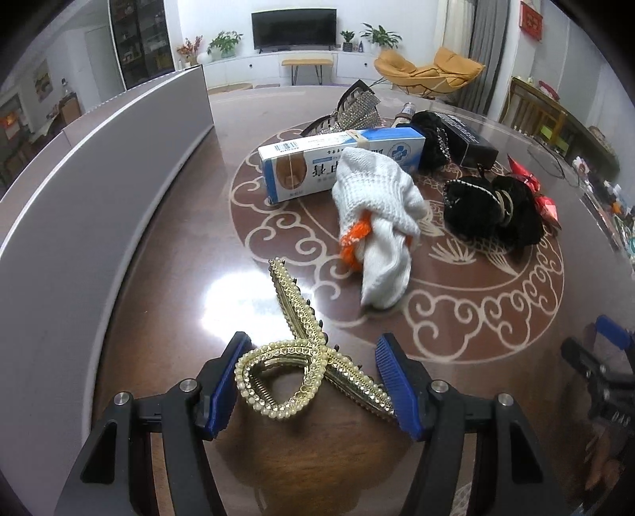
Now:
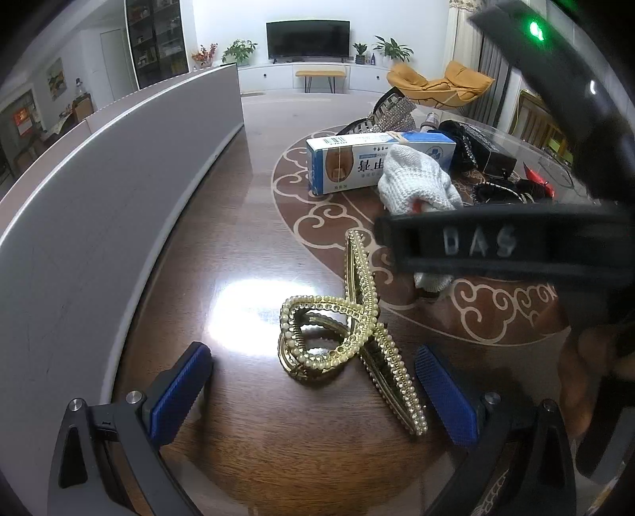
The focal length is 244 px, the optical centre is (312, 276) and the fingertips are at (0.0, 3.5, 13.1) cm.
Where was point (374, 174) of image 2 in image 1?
[331, 178]
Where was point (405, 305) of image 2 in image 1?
[353, 321]
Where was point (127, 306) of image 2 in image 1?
[98, 330]
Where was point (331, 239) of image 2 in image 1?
[281, 252]
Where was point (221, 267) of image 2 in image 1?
[178, 288]
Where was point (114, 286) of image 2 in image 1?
[85, 313]
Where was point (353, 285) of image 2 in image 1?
[293, 316]
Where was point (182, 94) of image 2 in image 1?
[150, 103]
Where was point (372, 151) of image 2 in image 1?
[327, 154]
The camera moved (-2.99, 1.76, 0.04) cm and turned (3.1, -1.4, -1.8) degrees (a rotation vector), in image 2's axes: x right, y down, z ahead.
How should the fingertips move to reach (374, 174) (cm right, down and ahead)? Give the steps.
Same point in image 1: (331, 178)
Lens distortion: too large to triangulate
Estimated depth ≈ 19.6 cm
Right of the camera ≈ 5.4 cm
Down from the camera ≈ -8.9 cm
Offset = (right, down, depth) - fingertips = (5.4, -8.9, 19.6) - (0.0, 3.5, 13.1) = (5.4, -12.4, 6.5) cm
Between the fingers? no
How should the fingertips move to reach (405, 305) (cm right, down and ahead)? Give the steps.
Same point in image 1: (353, 321)
Lens distortion: too large to triangulate
Estimated depth ≈ 13.7 cm
Right of the camera ≈ 5.5 cm
Down from the camera ≈ 1.7 cm
Offset = (right, down, depth) - fingertips = (5.5, 1.7, 13.7) - (0.0, 3.5, 13.1) = (5.5, -1.8, 0.6) cm
Between the fingers? no
